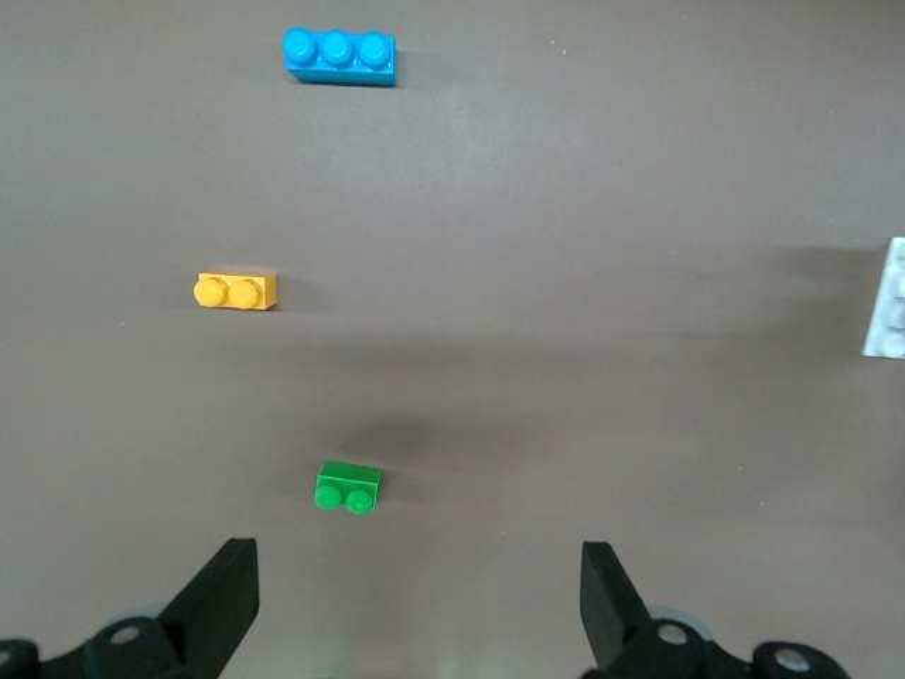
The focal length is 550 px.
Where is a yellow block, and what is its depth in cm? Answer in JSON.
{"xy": [228, 290], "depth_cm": 51.0}
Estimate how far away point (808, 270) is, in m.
0.568
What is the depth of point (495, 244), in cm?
55.2
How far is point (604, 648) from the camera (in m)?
0.125
